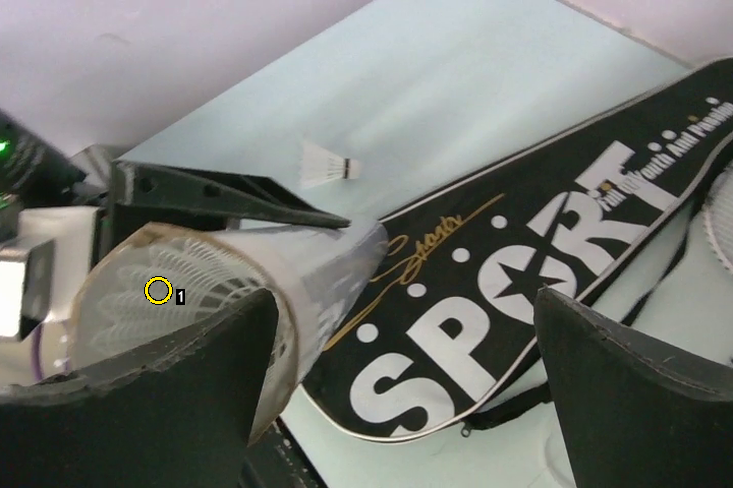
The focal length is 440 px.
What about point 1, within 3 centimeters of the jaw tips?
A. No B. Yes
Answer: A
